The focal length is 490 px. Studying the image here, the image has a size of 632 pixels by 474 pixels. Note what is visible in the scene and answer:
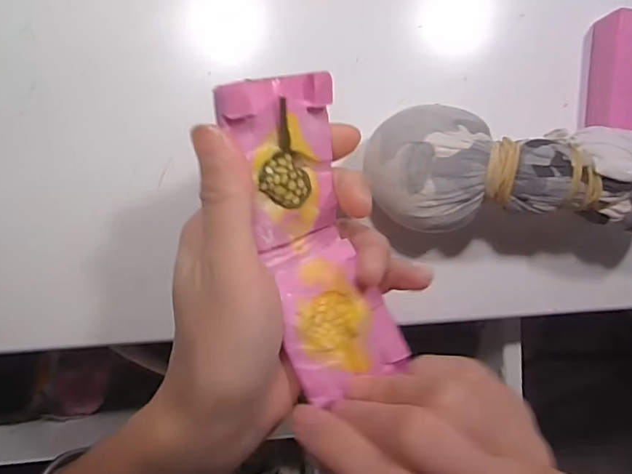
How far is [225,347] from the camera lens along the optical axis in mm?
160

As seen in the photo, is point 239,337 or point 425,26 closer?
point 239,337

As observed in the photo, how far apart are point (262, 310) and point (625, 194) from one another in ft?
0.571

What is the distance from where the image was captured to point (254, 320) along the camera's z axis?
164 mm

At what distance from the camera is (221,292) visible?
16.2 cm

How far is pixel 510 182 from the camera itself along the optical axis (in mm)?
219

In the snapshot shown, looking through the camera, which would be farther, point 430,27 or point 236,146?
point 430,27

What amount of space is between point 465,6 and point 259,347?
70.2 centimetres

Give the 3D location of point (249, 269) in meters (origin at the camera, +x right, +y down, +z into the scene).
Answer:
(-0.022, 0.011, 0.166)

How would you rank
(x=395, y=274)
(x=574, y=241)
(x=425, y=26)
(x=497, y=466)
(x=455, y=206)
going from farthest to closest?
(x=425, y=26) > (x=574, y=241) > (x=455, y=206) > (x=395, y=274) > (x=497, y=466)

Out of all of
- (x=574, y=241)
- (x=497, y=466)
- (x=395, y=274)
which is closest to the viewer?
(x=497, y=466)

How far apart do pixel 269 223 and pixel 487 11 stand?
0.665 metres

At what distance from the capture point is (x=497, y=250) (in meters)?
0.266

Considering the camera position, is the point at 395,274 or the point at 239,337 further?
the point at 395,274

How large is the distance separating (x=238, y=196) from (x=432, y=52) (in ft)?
2.204

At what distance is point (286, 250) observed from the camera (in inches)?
7.87

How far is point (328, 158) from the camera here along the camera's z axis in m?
0.199

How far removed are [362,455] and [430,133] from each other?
5.32 inches

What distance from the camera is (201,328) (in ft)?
0.530

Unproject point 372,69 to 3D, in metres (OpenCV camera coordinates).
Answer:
(0.088, -0.263, 0.770)

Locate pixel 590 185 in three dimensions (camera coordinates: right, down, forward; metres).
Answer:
(0.122, -0.023, 0.220)

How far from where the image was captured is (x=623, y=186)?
0.727 feet

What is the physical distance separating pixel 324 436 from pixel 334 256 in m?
0.069
